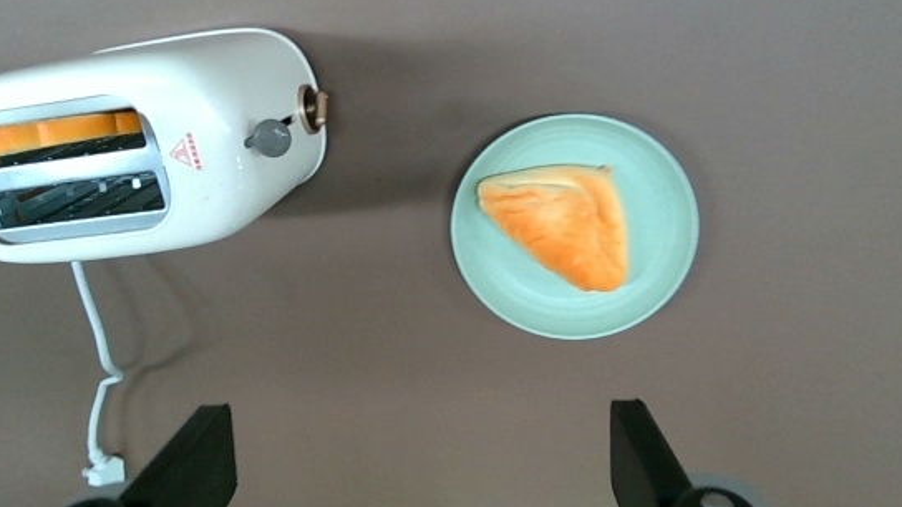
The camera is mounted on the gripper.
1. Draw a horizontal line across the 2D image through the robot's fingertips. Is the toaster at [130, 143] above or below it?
Above.
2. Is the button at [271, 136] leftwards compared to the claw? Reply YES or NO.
YES.
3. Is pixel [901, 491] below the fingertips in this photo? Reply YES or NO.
YES.
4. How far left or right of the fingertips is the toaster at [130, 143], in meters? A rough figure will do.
0.21 to the left
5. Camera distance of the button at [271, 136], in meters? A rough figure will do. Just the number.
0.40
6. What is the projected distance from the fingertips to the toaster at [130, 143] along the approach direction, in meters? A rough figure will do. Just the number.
0.26
